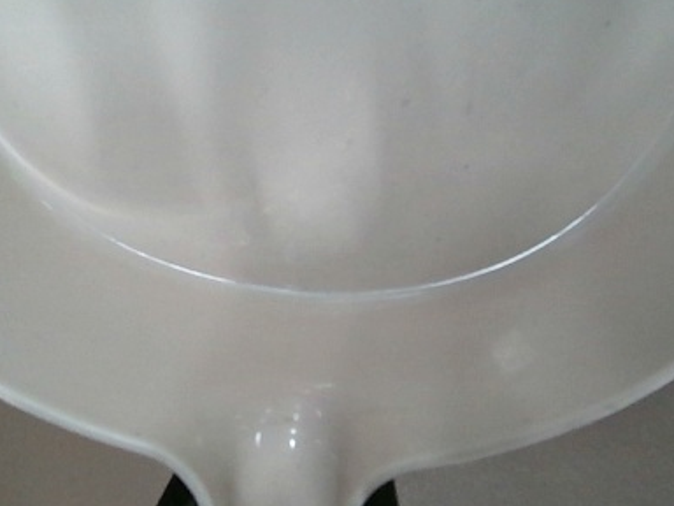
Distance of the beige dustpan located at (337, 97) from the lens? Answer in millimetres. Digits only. 171
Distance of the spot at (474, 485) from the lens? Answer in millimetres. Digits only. 209
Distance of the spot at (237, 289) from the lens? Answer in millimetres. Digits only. 183
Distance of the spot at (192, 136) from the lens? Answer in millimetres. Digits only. 176
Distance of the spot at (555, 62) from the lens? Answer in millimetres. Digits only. 165
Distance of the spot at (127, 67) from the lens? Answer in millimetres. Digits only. 171
